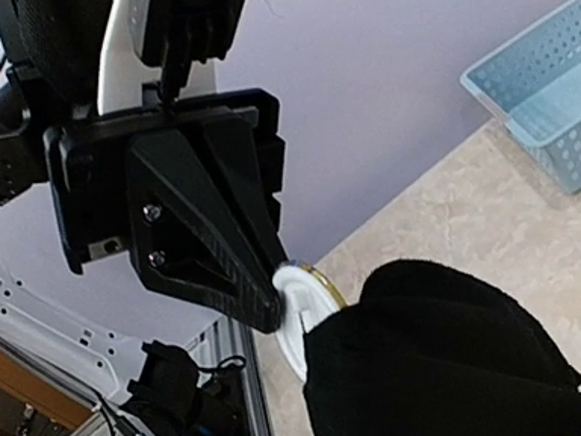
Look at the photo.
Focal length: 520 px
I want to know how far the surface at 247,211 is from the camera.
16.4 centimeters.
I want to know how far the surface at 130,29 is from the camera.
16.1 centimeters.
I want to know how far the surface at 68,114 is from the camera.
24.3 centimeters.
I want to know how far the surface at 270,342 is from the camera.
64.7 centimeters.
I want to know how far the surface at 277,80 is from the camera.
61.7 centimeters.
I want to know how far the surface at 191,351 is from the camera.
76.0 centimeters.
